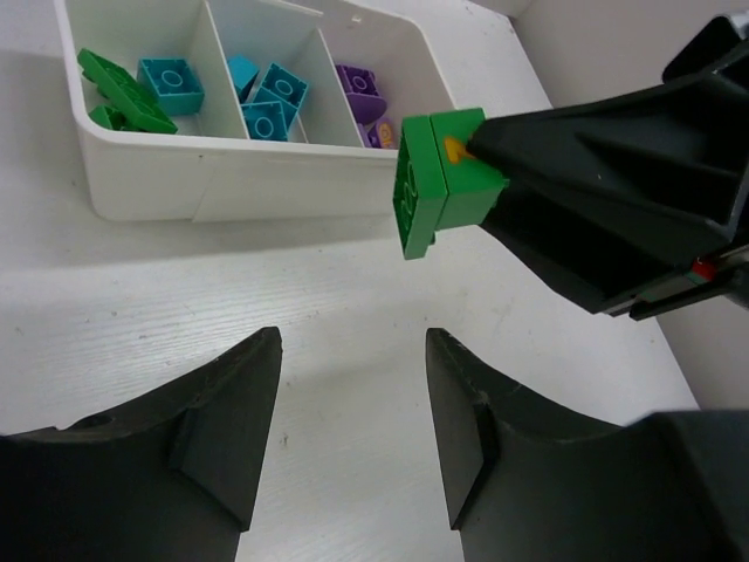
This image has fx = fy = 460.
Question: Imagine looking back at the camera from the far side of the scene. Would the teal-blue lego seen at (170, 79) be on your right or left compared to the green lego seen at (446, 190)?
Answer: right

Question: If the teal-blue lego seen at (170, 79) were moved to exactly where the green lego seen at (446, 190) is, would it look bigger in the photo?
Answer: yes

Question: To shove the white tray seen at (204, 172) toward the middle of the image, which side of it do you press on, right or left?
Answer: left

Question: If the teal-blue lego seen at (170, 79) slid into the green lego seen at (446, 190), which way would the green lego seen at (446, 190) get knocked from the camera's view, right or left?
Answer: right

